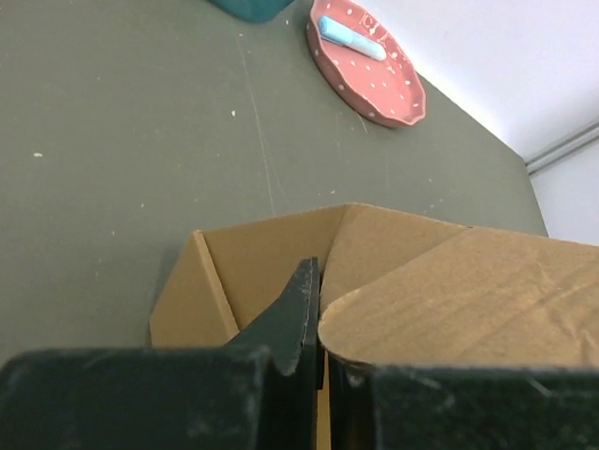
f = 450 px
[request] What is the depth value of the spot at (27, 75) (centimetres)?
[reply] 27.5 cm
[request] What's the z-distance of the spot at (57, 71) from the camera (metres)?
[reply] 0.289 m
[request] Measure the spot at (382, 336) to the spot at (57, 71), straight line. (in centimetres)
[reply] 29.3 cm
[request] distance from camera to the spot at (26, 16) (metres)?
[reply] 0.292 m
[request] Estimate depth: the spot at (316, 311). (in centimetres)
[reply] 10.0 cm
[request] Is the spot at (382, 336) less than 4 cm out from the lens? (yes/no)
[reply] No
